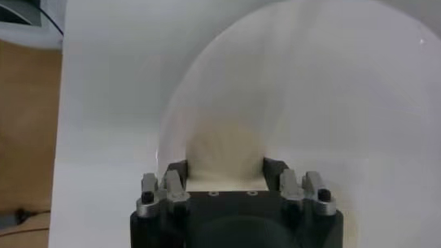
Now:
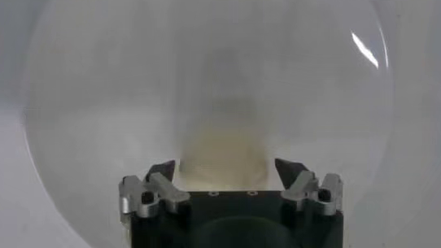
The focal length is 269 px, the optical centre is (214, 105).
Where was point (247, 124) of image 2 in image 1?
[336, 184]
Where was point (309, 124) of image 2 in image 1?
[395, 192]
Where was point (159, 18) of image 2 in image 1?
[274, 84]
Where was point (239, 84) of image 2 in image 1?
[333, 147]
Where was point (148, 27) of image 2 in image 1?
[263, 91]
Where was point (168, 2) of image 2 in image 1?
[284, 72]
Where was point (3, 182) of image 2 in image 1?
[124, 204]
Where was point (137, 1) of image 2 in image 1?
[258, 69]
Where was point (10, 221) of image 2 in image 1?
[124, 238]
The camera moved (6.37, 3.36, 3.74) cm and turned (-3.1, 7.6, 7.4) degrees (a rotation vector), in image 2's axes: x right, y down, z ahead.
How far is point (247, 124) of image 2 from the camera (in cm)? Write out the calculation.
Match in image 1: (336, 184)
Lens distortion: small
Corrected for the turn = (336, 184) rotated by (3.1, -7.6, -7.4) degrees = (302, 152)
Shift in x = 302 - 247 = 55 px
Pixels from centre = 302 - 214 = 88 px
Depth = (focal length * move right - pixels from centre * move ahead) / shift = (269 * 6.37 - 88 * 3.74) / 55 = (1713.53 - 329.12) / 55 = 1384.41 / 55 = 25.2 cm
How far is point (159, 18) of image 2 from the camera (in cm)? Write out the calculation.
Match in image 1: (274, 84)
Lens distortion: small
Corrected for the turn = (274, 84) rotated by (3.1, -7.6, -7.4) degrees = (234, 65)
Shift in x = 234 - 159 = 75 px
Pixels from centre = 234 - 214 = 20 px
Depth = (focal length * move right - pixels from centre * move ahead) / shift = (269 * 6.37 - 20 * 3.74) / 75 = (1713.53 - 74.8) / 75 = 1638.73 / 75 = 21.8 cm
